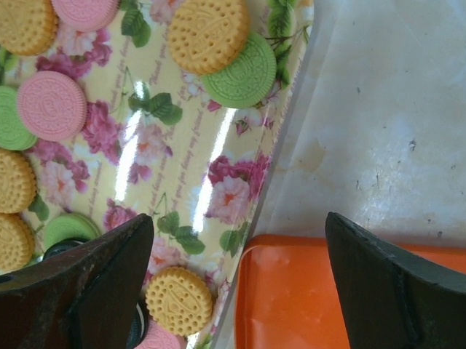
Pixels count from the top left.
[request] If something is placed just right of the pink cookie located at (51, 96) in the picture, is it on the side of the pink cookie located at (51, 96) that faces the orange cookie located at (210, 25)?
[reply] Yes
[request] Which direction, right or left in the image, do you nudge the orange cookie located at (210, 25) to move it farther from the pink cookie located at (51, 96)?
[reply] Right
